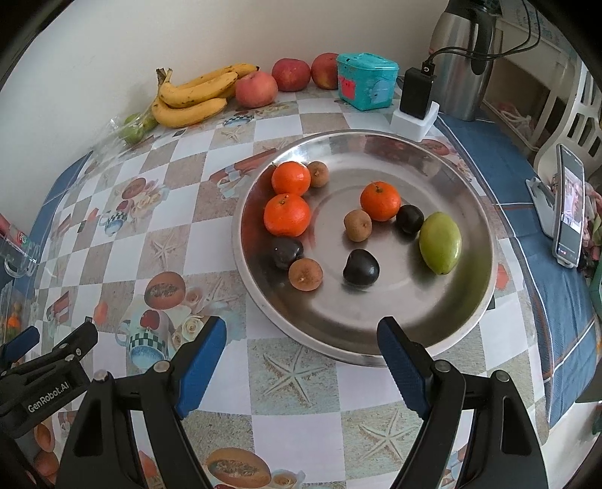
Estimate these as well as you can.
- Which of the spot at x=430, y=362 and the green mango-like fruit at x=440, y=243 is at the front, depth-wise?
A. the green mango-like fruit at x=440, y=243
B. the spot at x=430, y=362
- B
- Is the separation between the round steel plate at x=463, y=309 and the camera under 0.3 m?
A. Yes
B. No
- A
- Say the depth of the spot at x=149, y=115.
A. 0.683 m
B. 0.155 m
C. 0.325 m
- C
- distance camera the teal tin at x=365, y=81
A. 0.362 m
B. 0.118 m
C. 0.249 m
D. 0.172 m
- C
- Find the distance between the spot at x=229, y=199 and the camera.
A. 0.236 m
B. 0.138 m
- A
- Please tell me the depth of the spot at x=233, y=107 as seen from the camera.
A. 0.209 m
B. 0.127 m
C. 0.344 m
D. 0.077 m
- C
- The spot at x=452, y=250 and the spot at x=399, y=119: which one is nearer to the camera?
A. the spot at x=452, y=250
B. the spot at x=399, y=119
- A
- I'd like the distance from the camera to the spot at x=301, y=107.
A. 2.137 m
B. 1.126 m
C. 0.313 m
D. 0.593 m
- C
